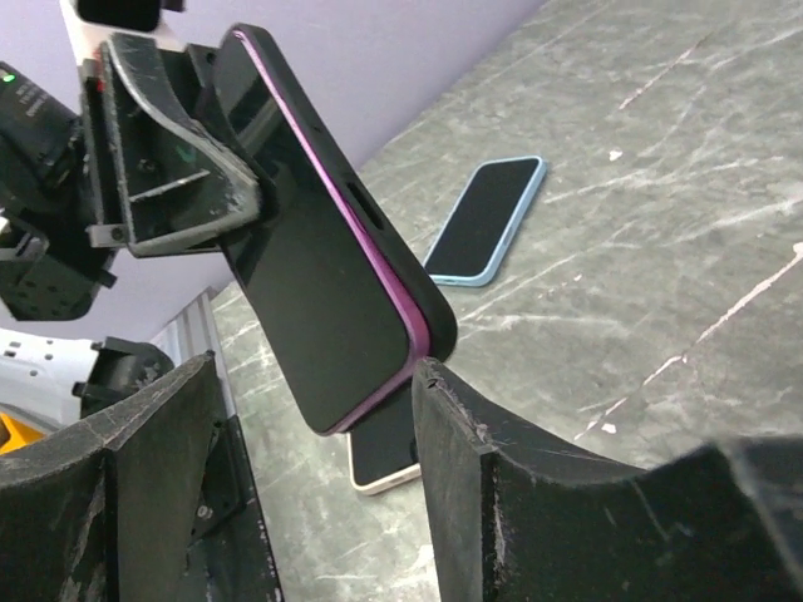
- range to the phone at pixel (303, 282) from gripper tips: 5 cm
